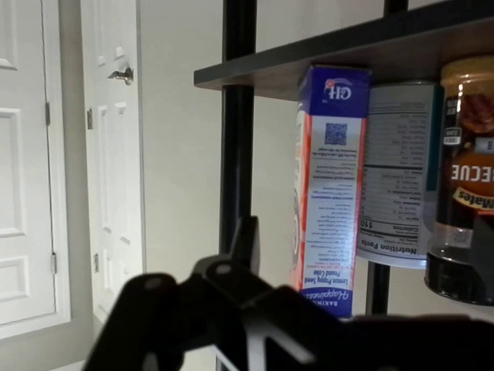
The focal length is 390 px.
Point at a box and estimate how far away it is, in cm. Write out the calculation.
Pixel: (331, 187)
Endpoints: (296, 188), (359, 193)
Apparent size = √((359 − 296)² + (193 − 188)²) = 63 px
True size ≈ 4.3 cm
Distance from the camera = focal length × true size / apparent size = 390 × 4.3 / 63 = 26.6 cm
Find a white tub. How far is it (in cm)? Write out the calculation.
Pixel: (397, 177)
Endpoints: (393, 265), (407, 82)
Apparent size = √((407 − 393)² + (265 − 82)²) = 184 px
True size ≈ 13.4 cm
Distance from the camera = focal length × true size / apparent size = 390 × 13.4 / 184 = 28.4 cm
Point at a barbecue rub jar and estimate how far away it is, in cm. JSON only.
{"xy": [488, 155], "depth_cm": 21.7}
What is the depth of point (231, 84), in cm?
34.1
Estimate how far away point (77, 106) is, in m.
1.995
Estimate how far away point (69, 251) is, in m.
2.053
